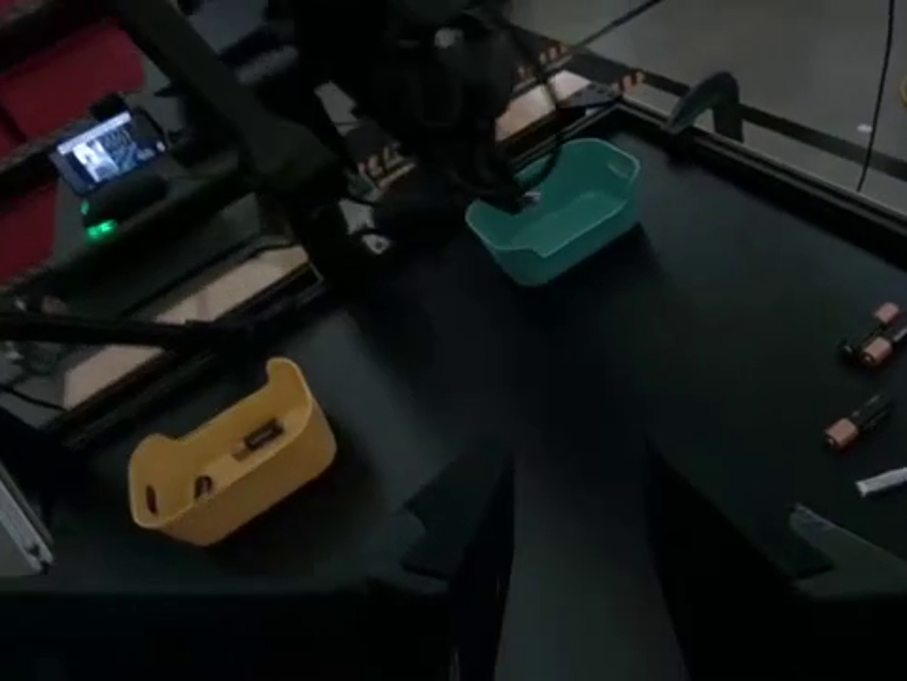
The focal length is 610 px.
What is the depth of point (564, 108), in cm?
74.4
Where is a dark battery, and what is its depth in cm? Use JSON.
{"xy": [902, 330], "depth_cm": 41.5}
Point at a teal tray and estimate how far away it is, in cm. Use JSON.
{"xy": [588, 201], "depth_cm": 62.6}
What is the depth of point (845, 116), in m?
1.91
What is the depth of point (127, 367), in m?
0.68
